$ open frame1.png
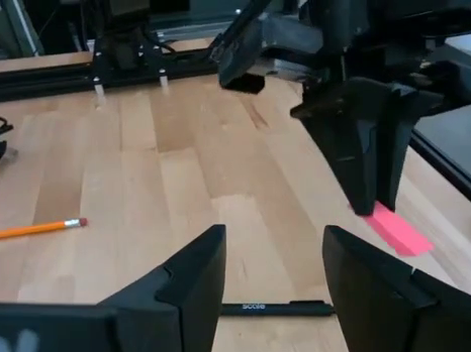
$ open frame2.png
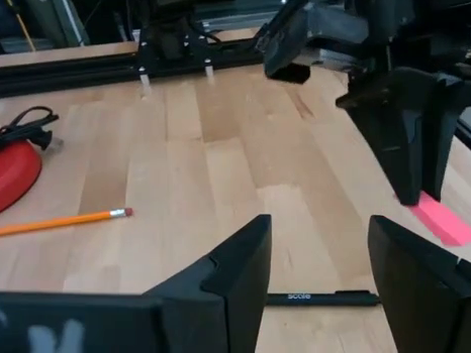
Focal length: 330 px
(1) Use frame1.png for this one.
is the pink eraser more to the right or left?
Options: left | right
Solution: right
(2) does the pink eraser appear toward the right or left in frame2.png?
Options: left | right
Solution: right
